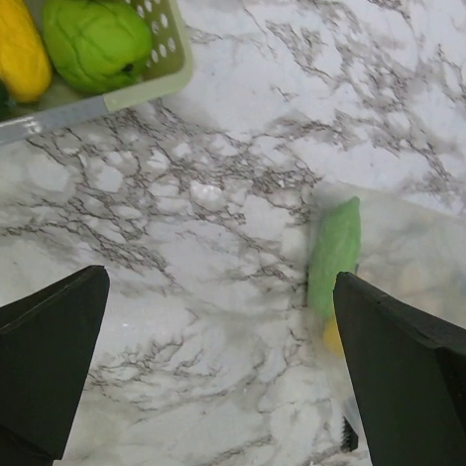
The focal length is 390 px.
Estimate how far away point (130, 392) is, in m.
0.355
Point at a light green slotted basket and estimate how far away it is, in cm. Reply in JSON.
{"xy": [62, 108], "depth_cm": 21.9}
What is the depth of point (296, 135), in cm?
39.9
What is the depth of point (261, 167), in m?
0.384
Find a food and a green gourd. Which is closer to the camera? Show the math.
Food: pixel (97, 40), depth ~ 23.3 cm
Green gourd: pixel (337, 247), depth ~ 40.2 cm
Comparison: 23.3 < 40.2
Answer: food
